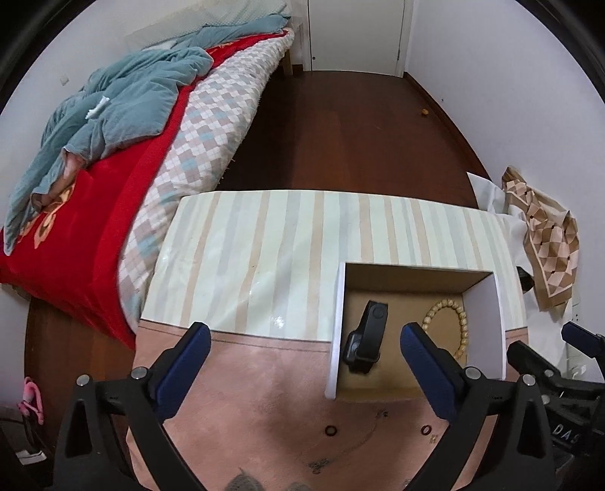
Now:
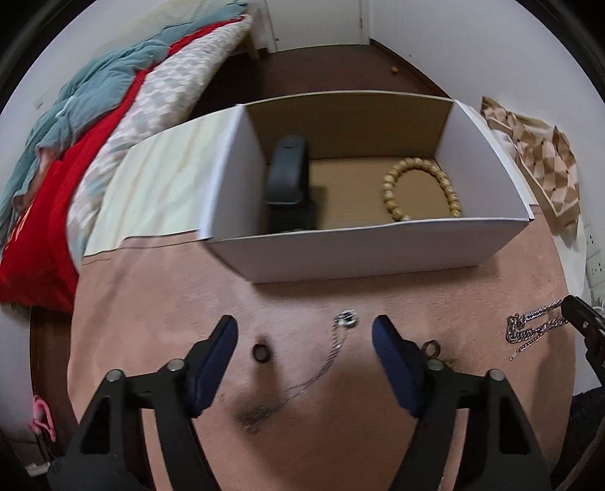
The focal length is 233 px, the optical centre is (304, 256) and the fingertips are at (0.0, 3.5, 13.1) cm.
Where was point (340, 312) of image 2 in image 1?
[382, 411]
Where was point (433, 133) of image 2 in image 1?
[466, 284]
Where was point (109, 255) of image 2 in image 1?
[177, 331]
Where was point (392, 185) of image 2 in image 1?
[429, 325]
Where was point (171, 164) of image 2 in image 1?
[241, 252]
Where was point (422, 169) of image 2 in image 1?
[451, 307]
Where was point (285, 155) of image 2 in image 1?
[374, 323]
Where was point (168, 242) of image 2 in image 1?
[253, 343]
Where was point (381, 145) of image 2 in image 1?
[429, 289]
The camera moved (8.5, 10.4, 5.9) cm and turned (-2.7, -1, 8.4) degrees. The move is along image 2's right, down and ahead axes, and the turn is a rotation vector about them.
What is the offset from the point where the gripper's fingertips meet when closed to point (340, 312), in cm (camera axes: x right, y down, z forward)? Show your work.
Same point in image 1: (382, 411)
Lens distortion: too large to triangulate
Depth by eye ≈ 14.7 cm
Right of the camera ≈ 2.4 cm
Down from the camera ≈ 3.7 cm
From the fingertips = (right, down, depth) − fingertips = (2.4, 3.7, 14.7) − (0.0, 3.5, 13.1) = (2.4, 0.2, 1.6) cm
Between the fingers? no
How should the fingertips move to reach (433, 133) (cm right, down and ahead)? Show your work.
Same point in image 1: (466, 284)
Lens distortion: too large to triangulate
Depth by eye ≈ 16.2 cm
Right of the camera ≈ 11.5 cm
Down from the camera ≈ -11.0 cm
From the fingertips = (right, down, depth) − fingertips = (11.5, -11.0, 16.2) − (0.0, 3.5, 13.1) = (11.5, -14.5, 3.1) cm
Between the fingers? no
